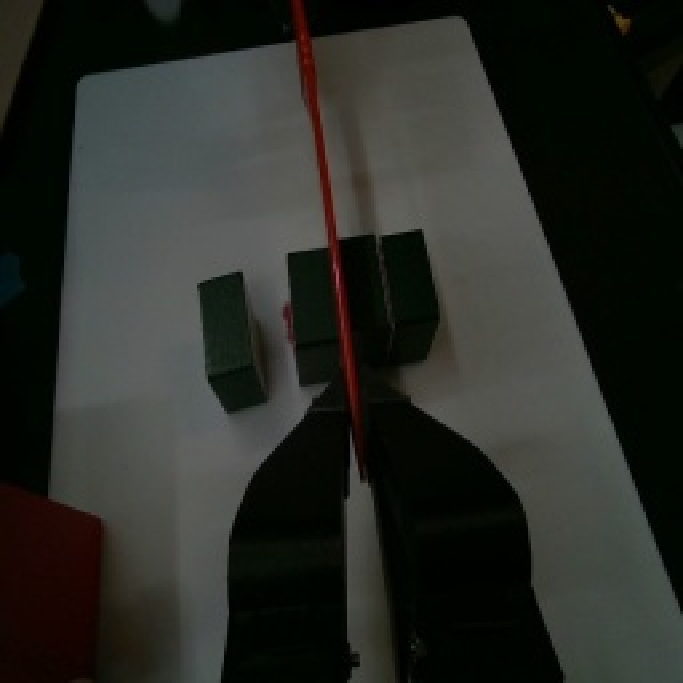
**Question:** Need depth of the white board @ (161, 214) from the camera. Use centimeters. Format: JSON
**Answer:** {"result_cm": 22.2}

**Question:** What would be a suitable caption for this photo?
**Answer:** A black gripper holds a thin red object over dark green blocks on a white board.

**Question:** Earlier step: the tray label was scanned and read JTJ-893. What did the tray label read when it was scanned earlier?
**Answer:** JTJ-893

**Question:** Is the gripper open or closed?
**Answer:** Nearly closed, on a thin red object

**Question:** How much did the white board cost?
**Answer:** The photo can't show what the board cost, so I can't tell.

